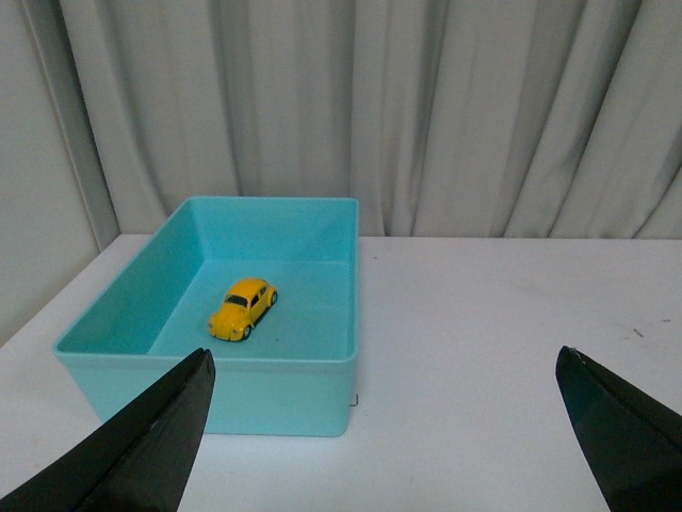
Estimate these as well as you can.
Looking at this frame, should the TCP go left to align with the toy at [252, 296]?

Yes

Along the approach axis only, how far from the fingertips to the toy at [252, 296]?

~0.319 m

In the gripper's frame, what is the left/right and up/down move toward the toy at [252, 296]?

Left: 0.108 m; down: 0.204 m

